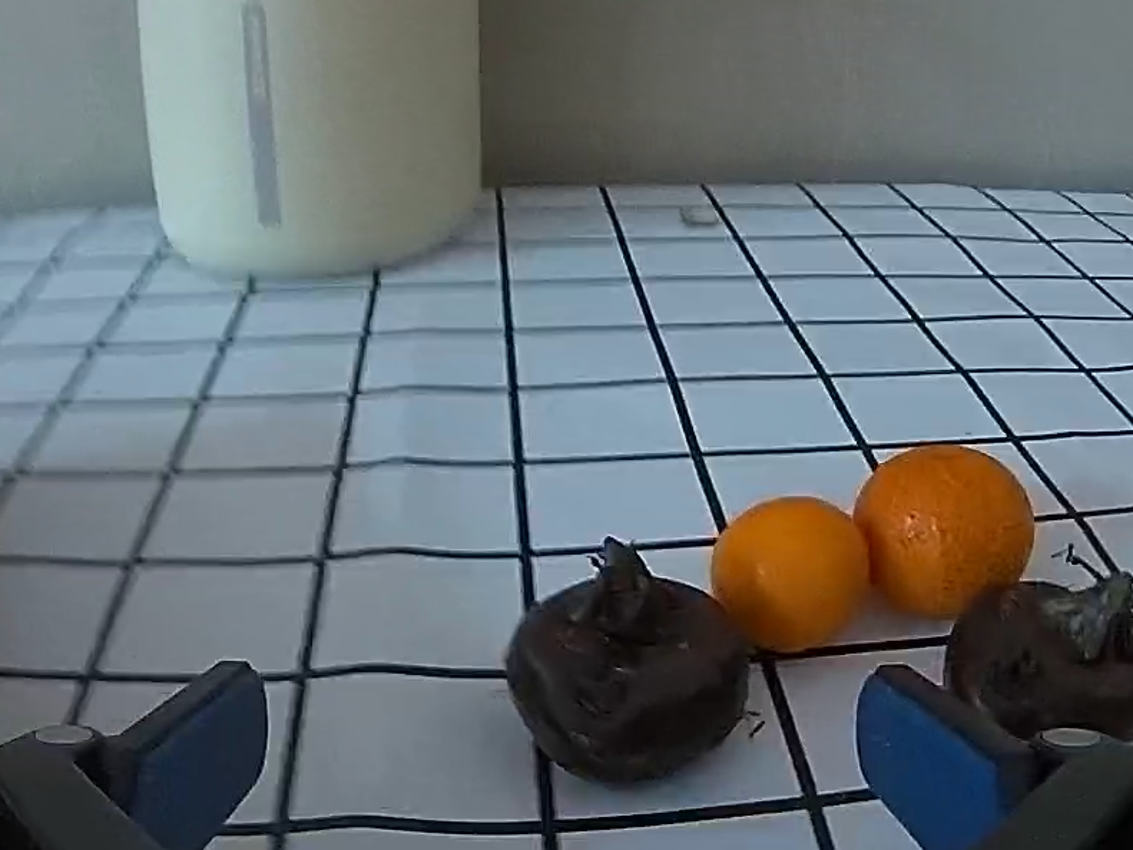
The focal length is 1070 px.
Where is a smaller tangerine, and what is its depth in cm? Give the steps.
Position in the image: (788, 574)
Opposite edges: (745, 511), (843, 629)
Apparent size = sqrt((843 - 745)**2 + (629 - 511)**2) = 153 px
True size ~ 3.1 cm
Depth = focal length * true size / apparent size = 1070 * 3.1 / 153 = 21.7 cm
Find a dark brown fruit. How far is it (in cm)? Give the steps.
Position in the image: (626, 680)
Opposite edges: (540, 750), (714, 599)
Apparent size = sqrt((714 - 540)**2 + (750 - 599)**2) = 230 px
True size ~ 4.2 cm
Depth = focal length * true size / apparent size = 1070 * 4.2 / 230 = 19.5 cm
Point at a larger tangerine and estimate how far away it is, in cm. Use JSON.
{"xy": [943, 531], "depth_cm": 20.9}
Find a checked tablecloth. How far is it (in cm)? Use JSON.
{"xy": [1066, 320], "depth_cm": 36.4}
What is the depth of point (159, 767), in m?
0.10
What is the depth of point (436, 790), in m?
0.18
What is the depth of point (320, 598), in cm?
23.1
